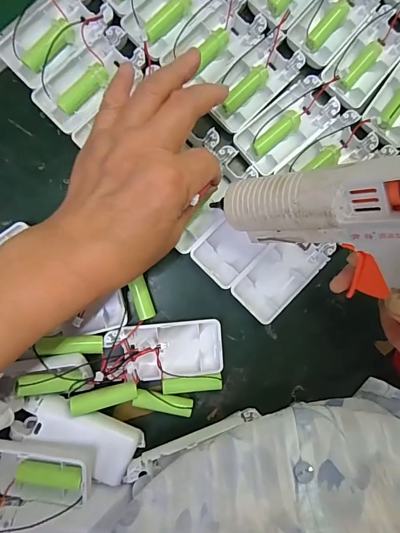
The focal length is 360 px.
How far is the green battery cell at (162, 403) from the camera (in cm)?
30.5
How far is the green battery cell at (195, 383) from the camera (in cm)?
30.8
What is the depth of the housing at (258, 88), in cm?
31.9
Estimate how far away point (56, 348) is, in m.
0.275
